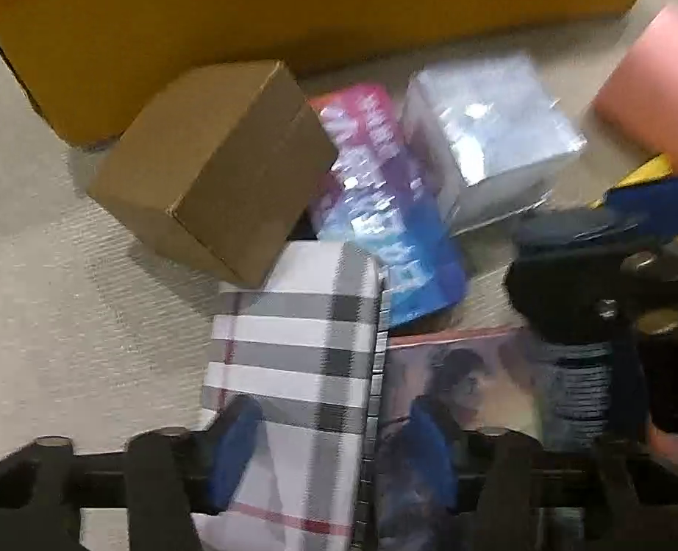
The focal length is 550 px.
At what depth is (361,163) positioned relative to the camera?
0.611ft

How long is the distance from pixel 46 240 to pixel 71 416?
7.0 cm

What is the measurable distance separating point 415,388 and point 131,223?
3.98 inches

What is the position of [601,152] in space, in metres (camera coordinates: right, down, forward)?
(0.100, -0.047, 0.191)

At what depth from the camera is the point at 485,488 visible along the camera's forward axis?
0.082m

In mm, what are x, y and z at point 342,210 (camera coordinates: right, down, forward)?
(1, -21, 181)

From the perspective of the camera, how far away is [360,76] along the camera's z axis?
0.678 feet

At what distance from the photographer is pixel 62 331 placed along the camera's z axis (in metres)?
0.177

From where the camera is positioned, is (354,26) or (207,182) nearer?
(207,182)

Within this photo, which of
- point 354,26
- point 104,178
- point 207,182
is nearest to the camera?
point 207,182

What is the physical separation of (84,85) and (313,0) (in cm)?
8.6

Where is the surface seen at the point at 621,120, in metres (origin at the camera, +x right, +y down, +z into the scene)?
(0.108, -0.059, 0.187)

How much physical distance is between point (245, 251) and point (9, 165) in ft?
0.449

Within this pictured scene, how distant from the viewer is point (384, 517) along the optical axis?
14.9 centimetres

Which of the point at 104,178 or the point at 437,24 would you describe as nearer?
the point at 104,178

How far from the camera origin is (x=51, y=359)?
173 mm

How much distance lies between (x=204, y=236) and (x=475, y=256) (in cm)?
9.0

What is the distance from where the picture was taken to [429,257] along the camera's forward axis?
178 millimetres

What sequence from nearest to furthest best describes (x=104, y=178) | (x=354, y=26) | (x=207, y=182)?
(x=207, y=182) → (x=104, y=178) → (x=354, y=26)

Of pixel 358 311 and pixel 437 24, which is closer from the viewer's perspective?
pixel 358 311

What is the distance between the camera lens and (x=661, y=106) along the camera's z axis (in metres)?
0.165

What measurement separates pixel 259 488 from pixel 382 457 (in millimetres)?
37

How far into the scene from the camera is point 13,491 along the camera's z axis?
81mm
